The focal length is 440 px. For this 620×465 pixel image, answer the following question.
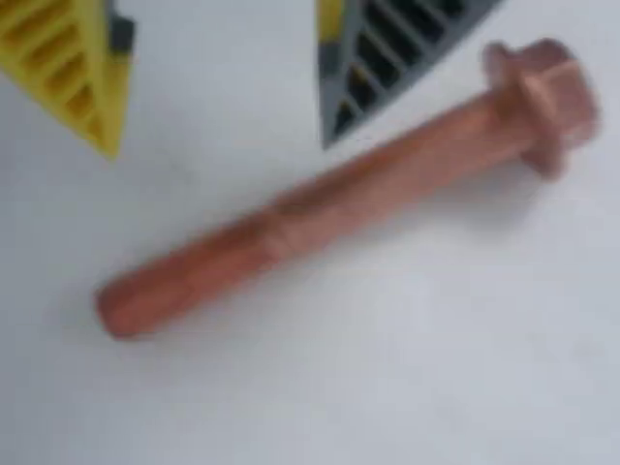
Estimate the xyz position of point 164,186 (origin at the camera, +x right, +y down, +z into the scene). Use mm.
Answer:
(-44, -13, 143)

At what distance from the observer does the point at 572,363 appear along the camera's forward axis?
0.172 meters

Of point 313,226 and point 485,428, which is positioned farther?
point 485,428

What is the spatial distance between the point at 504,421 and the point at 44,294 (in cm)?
17.7

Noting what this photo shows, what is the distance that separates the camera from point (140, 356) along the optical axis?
15.6 cm

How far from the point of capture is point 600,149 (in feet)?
0.499

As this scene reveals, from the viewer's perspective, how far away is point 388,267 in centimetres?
15.6

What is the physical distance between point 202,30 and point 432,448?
0.172 meters

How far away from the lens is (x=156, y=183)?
14.2 centimetres

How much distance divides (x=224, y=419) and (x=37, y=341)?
7.0 cm

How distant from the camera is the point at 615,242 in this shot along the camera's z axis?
0.529ft

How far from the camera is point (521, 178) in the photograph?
0.151 meters

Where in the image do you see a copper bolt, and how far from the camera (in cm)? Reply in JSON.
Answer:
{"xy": [339, 194], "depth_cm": 12.4}

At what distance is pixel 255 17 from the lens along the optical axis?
0.134 m

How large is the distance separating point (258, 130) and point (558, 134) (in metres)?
0.086

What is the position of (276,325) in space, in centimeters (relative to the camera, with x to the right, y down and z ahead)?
(-0.8, 3.5, 15.7)

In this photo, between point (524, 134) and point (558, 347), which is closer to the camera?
point (524, 134)

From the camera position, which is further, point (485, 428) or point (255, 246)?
point (485, 428)
